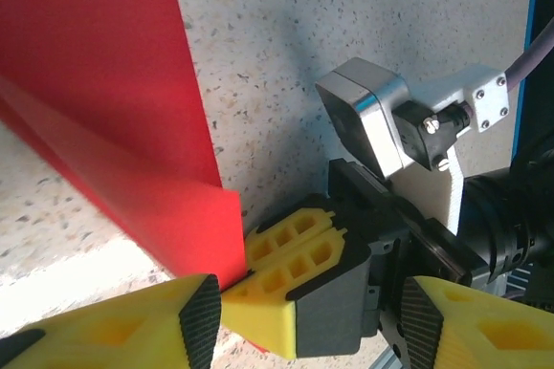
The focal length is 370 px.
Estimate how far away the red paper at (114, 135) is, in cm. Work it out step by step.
Actual size: about 5.9 cm
Opposite edges: (44, 157), (202, 108)
Size in the image = sqrt((202 - 44)^2 + (157 - 108)^2) = 165 px
Depth = focal length * actual size / size in the image = 370 * 5.9 / 165 = 13.2 cm
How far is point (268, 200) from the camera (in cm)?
19.7
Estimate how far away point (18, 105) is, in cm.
10.8
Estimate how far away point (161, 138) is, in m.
0.144
